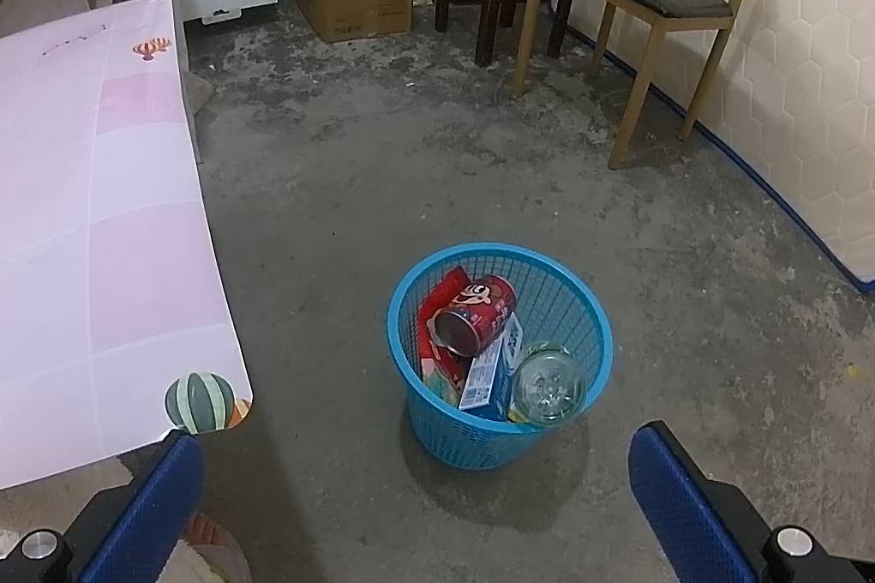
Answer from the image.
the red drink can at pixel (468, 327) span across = 7cm
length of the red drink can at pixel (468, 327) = 11cm
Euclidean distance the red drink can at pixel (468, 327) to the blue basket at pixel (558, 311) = 13cm
